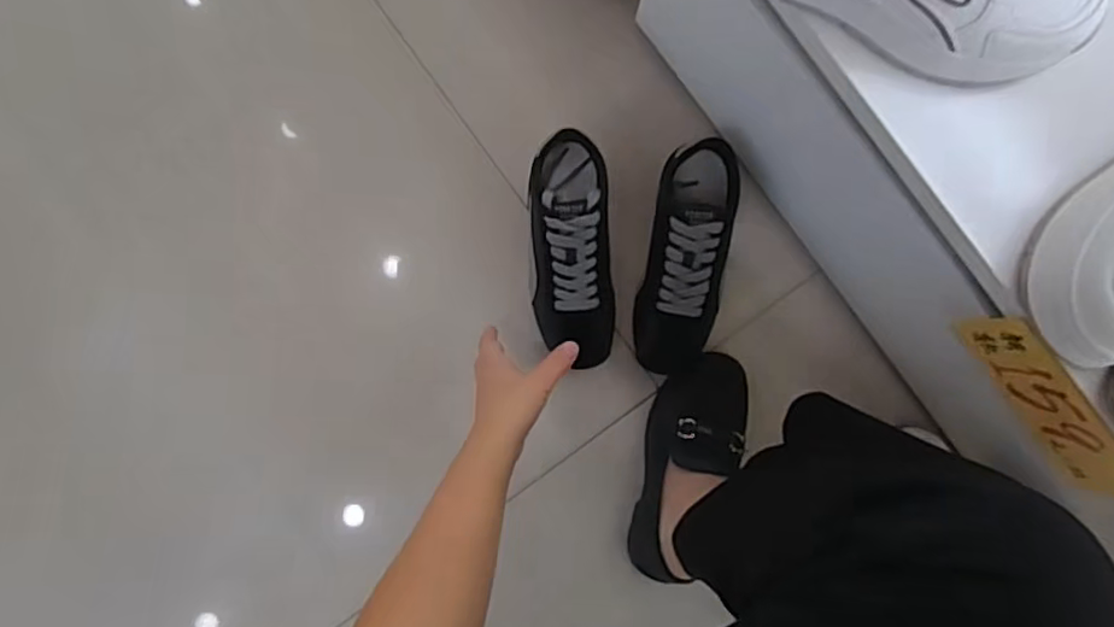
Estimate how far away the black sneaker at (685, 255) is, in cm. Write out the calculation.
Edge pixels: (710, 137), (662, 374)
Real span across the view ≈ 24.5 cm
Apparent span = √((710 - 662)² + (374 - 137)²) = 242 px
Focal length ≈ 700 px
Depth = focal length × real span / apparent span = 700 × 24.5 / 242 = 70.9 cm
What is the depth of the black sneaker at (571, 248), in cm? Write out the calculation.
Edge pixels: (565, 128), (576, 369)
Real span across the view ≈ 24.5 cm
Apparent span = √((576 - 565)² + (369 - 128)²) = 241 px
Depth = focal length × real span / apparent span = 700 × 24.5 / 241 = 71.2 cm
